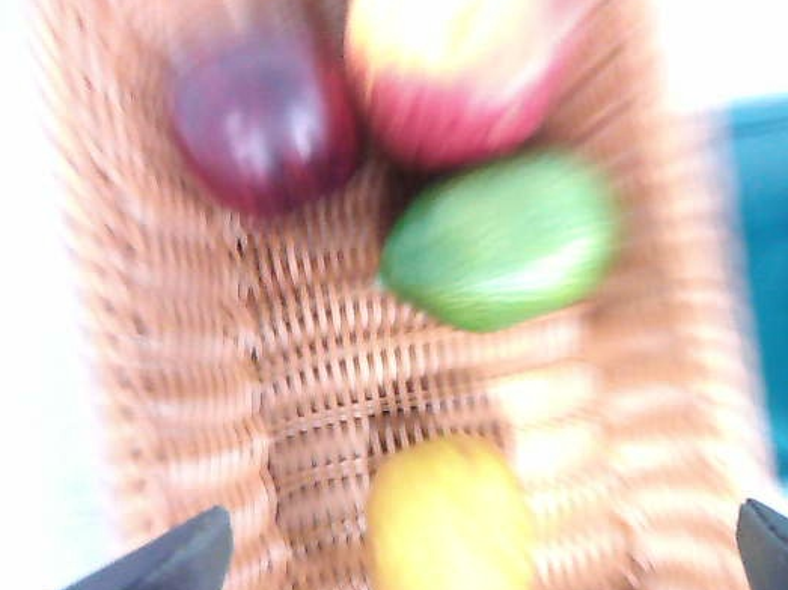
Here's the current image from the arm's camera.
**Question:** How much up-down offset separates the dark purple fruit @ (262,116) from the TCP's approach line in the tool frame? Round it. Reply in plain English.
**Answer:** Nudge it 7 centimetres up.

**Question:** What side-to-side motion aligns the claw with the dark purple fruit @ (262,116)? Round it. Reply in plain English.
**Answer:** 7 centimetres to the left, approximately.

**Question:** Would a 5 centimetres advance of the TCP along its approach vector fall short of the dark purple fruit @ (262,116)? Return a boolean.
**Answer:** true

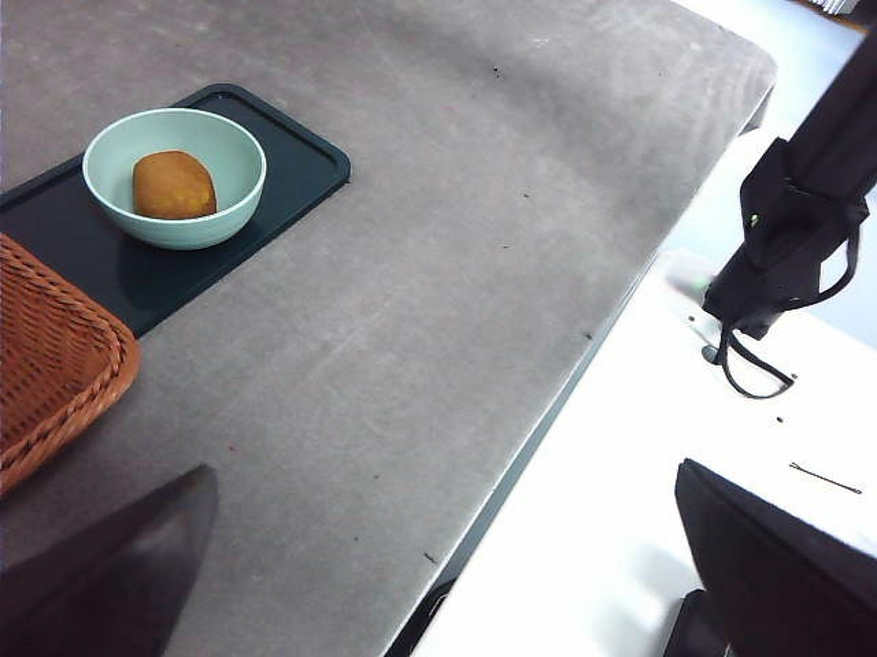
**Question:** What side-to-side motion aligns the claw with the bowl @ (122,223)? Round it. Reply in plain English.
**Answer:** 22 centimetres to the left, approximately.

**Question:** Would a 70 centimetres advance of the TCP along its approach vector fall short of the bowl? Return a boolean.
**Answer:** false

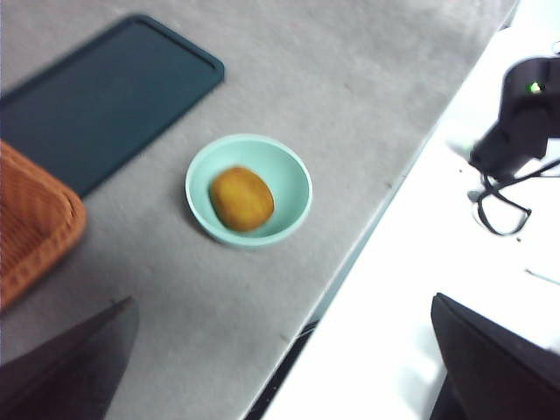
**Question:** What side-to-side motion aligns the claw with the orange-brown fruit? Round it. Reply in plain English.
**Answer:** 4 centimetres to the left, approximately.

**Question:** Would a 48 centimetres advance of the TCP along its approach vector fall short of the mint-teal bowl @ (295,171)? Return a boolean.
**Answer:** false

